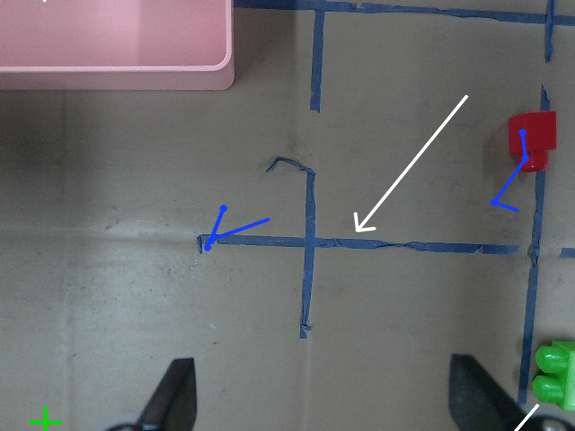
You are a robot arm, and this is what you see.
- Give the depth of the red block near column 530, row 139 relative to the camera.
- Seen from the camera, the red block near column 530, row 139 lies at a depth of 40 cm.
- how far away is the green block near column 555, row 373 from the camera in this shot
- The range from the camera to the green block near column 555, row 373 is 43 cm.
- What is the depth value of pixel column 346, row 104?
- The camera sees pixel column 346, row 104 at a depth of 43 cm.
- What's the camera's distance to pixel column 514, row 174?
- Pixel column 514, row 174 has a depth from the camera of 44 cm.
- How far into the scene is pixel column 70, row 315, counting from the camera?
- In this image, the depth of pixel column 70, row 315 is roughly 44 cm.
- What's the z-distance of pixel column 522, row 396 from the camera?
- The camera depth at pixel column 522, row 396 is 45 cm.
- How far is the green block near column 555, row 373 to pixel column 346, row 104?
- The vector from the green block near column 555, row 373 to pixel column 346, row 104 has a length of 35 cm.
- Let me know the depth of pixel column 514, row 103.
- Seen from the camera, pixel column 514, row 103 lies at a depth of 43 cm.
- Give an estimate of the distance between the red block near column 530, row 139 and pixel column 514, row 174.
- A string stretched from the red block near column 530, row 139 to pixel column 514, row 174 would measure 5 cm.
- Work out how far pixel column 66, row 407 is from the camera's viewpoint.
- The z-distance from the camera to pixel column 66, row 407 is 44 cm.
